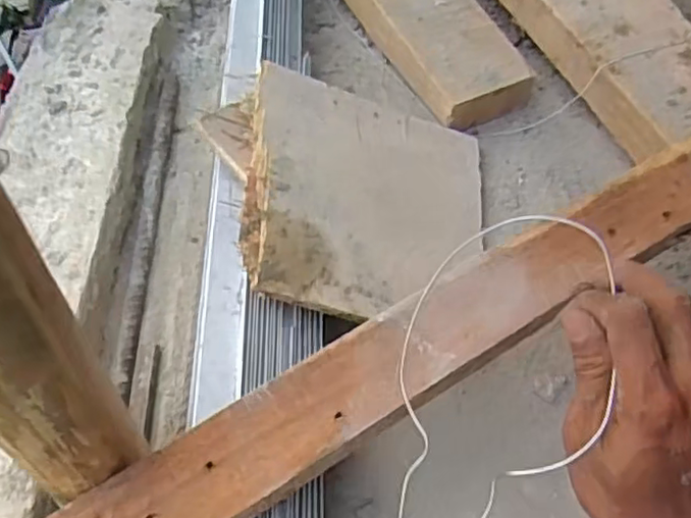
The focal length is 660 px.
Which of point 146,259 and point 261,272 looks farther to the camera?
point 146,259

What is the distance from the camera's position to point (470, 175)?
68.3 cm

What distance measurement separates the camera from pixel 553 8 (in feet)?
2.348

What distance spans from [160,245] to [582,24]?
495mm

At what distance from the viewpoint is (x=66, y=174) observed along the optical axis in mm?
660

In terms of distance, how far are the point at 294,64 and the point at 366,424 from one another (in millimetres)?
439

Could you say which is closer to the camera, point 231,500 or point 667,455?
point 667,455

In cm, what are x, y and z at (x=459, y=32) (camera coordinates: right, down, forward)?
(12.7, -25.3, 74.2)

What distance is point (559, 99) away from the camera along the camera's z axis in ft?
2.496

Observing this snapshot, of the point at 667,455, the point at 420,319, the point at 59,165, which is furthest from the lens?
the point at 59,165

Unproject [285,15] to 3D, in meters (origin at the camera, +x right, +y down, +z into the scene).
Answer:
(-0.068, -0.279, 0.763)

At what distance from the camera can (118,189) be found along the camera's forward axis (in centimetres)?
65.2

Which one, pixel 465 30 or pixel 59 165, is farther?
pixel 465 30

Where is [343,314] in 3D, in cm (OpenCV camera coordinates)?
(-0.1, 4.6, 54.6)

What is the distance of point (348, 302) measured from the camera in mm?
550

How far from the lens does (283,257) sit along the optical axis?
545mm

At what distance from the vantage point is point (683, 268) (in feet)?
2.086

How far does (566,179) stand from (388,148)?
0.623 ft

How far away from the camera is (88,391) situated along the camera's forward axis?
0.354m

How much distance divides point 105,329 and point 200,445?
8.59 inches

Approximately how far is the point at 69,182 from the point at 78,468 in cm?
34.8

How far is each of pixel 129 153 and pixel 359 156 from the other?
237 mm

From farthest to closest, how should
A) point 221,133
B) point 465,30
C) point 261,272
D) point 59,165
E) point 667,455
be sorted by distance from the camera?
1. point 465,30
2. point 59,165
3. point 221,133
4. point 261,272
5. point 667,455
